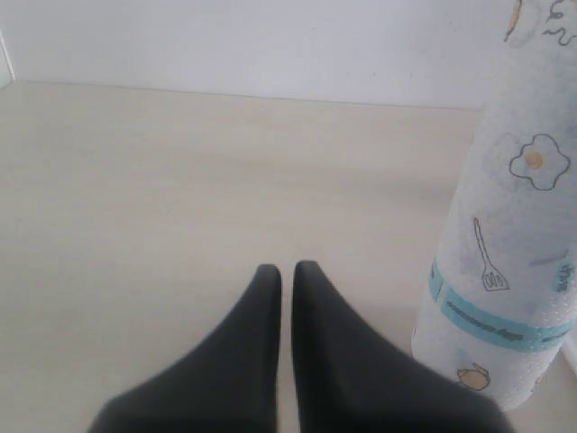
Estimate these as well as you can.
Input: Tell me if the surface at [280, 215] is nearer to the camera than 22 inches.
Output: Yes
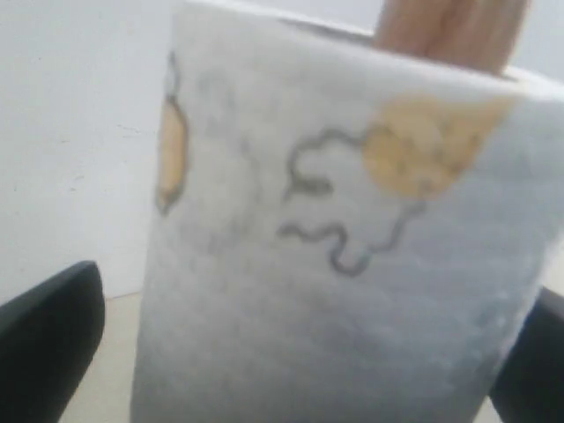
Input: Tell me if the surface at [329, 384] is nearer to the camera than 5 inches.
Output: Yes
